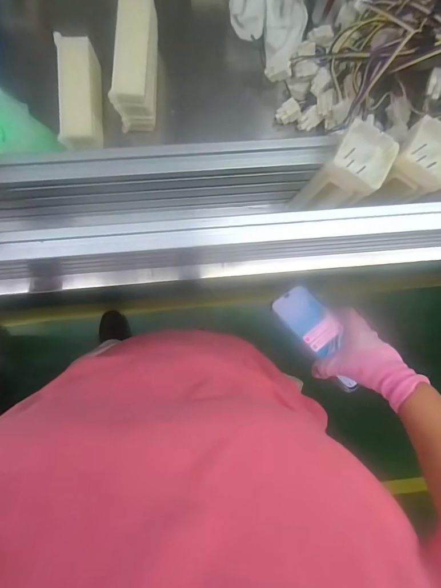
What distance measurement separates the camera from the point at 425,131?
1.127 ft

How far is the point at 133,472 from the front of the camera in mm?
210

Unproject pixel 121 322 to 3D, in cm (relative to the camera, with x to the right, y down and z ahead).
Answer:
(-35.1, 10.2, 129.3)

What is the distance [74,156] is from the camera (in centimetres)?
42.3

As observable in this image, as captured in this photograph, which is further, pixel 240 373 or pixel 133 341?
pixel 133 341

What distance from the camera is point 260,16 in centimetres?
47.3

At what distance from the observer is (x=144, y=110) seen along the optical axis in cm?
43.9

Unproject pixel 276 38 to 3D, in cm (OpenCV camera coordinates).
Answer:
(7.3, -33.7, 48.0)

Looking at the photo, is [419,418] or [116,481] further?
[419,418]

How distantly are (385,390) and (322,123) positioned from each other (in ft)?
1.186

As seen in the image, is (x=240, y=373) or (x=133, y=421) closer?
(x=133, y=421)

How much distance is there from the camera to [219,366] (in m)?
0.342

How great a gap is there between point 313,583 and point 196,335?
0.883 ft

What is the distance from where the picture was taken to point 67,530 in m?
0.180

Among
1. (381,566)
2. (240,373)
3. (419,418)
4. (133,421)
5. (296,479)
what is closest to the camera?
(381,566)

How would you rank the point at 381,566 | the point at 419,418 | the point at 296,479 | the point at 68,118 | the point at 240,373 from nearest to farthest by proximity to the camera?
1. the point at 381,566
2. the point at 296,479
3. the point at 240,373
4. the point at 419,418
5. the point at 68,118

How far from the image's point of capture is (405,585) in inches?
6.88

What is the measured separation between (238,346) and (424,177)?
258mm

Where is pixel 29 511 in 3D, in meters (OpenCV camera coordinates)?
(-0.096, 0.109, 0.183)

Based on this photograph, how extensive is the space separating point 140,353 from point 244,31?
17.24 inches

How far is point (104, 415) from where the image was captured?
249 millimetres

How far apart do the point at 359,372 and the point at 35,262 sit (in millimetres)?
509

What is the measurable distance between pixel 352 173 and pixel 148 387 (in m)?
0.264
